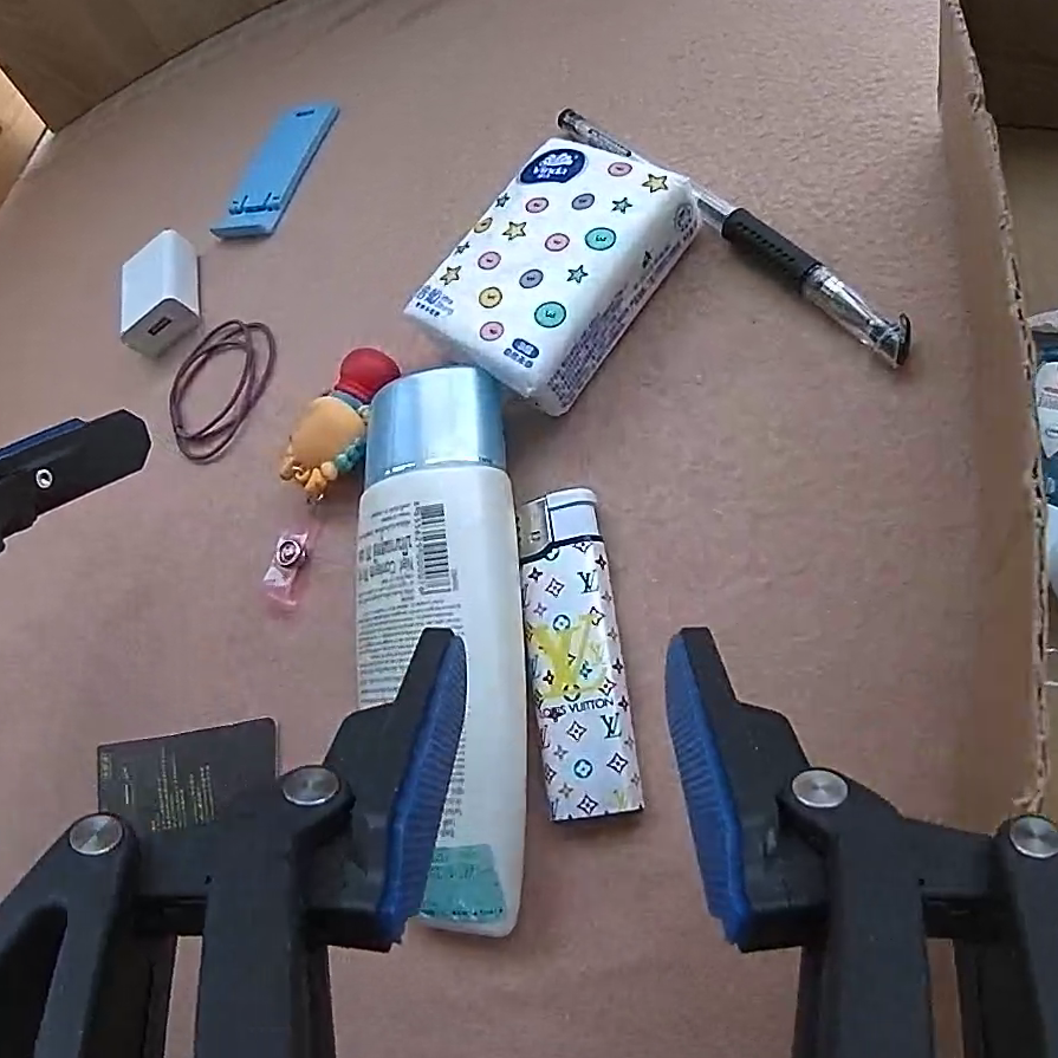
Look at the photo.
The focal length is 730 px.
In reality, the patterned lighter located at 578,659 is 0.9 in wide.
The picture puts the patterned lighter located at 578,659 at a depth of 6.6 in.
Seen from the camera, the tissue pack located at 560,274 lies at a depth of 7.4 in.
